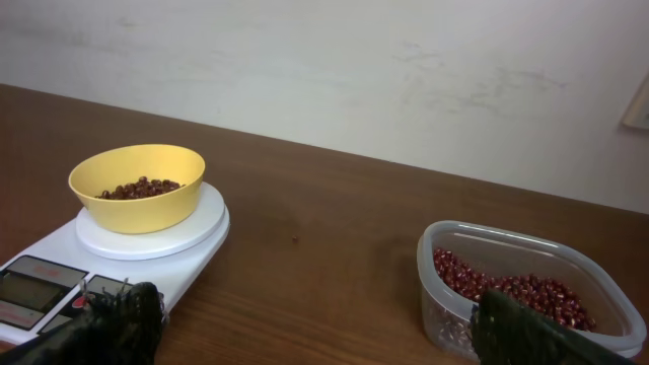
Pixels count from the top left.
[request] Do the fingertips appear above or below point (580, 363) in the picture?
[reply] above
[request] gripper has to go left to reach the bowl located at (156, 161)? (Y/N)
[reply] Y
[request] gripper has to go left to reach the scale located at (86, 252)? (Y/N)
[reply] Y
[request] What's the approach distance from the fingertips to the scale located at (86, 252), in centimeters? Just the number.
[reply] 17.3
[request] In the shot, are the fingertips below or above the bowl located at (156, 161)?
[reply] below
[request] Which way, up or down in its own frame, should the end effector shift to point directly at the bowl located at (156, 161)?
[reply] down
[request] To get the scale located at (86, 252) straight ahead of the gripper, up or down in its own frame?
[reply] down
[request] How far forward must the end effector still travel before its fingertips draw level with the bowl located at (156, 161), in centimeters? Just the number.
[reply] 27.8
